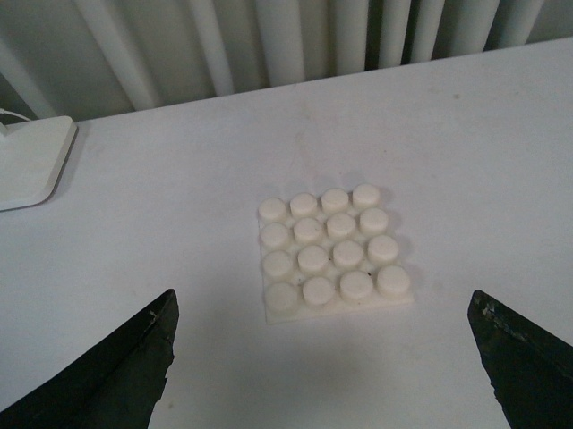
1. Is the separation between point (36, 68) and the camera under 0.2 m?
no
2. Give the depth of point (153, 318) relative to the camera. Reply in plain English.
0.083 m.
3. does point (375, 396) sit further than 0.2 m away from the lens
yes
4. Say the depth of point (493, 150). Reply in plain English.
It's 0.382 m away.
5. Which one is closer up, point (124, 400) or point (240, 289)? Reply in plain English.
Point (124, 400) is closest.
